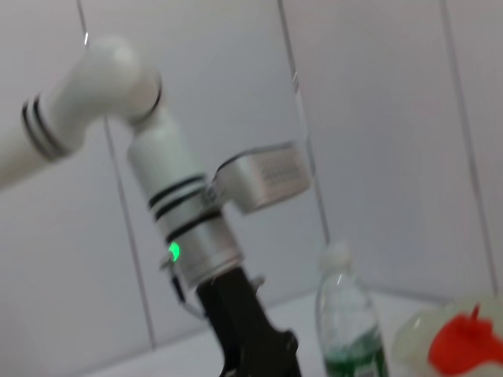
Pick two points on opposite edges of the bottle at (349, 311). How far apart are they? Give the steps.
True size ≈ 5.6 cm
Edges: (315, 318), (374, 307)
Size in pixels = √((374 - 315)² + (318 - 307)²) = 60 px
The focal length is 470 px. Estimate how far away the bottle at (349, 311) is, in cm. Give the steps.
Depth = focal length · true size / size in pixels = 470 · 5.6 / 60 = 43.9 cm
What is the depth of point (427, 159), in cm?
73.6
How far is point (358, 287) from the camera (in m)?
0.453
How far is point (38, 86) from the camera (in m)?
0.819
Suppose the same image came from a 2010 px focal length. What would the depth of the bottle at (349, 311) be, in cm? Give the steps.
Depth = focal length · true size / size in pixels = 2010 · 5.6 / 60 = 187.6 cm
